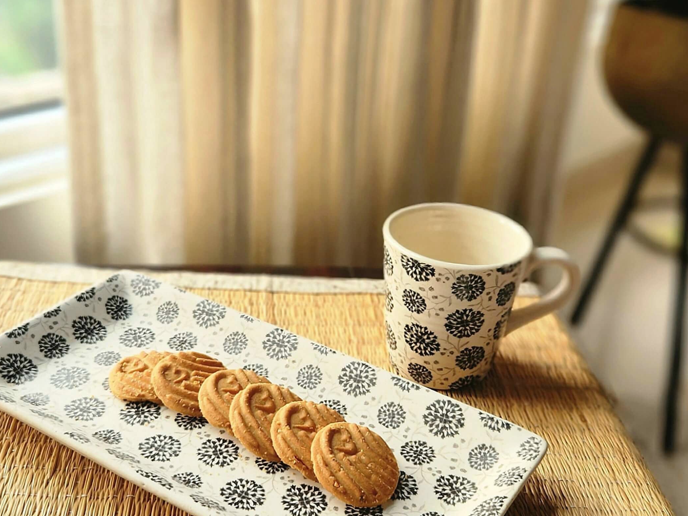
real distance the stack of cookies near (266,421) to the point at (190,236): 34cm.
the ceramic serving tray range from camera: 69cm.
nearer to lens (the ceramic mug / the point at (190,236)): The ceramic mug.
